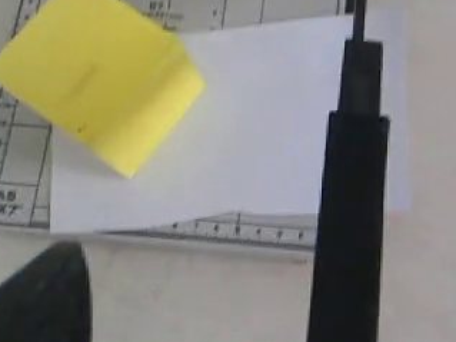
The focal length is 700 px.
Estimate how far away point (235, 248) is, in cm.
33.0
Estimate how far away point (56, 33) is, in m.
0.305
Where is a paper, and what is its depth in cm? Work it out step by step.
Location: (93, 65)
Edges: (31, 17), (173, 126)
Size in the image = √((173 - 31)² + (126 - 17)²) = 179 px
True size ≈ 8.1 cm
Depth = focal length × true size / size in the image = 700 × 8.1 / 179 = 31.7 cm
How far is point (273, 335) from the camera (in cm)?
35.0
